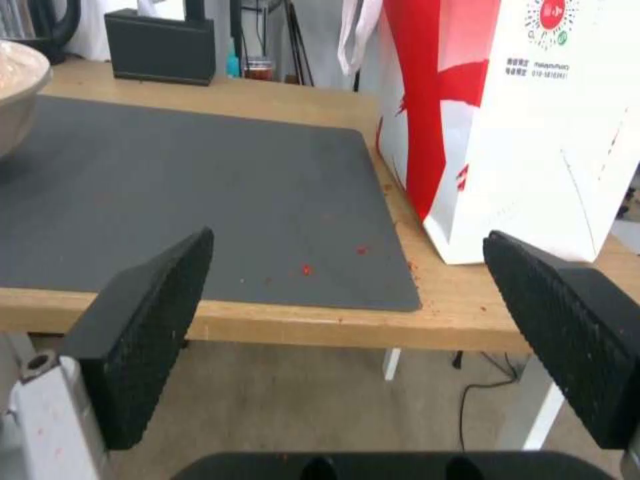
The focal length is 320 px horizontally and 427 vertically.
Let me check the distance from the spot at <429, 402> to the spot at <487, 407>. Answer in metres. 0.24
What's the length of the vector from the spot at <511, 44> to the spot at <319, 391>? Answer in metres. 1.12
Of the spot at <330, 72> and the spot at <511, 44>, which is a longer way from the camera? spot at <330, 72>
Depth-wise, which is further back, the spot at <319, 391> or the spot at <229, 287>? spot at <319, 391>
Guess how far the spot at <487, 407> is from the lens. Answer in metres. 1.29
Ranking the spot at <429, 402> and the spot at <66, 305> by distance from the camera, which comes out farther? spot at <429, 402>
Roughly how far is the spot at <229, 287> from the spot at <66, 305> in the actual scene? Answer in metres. 0.13
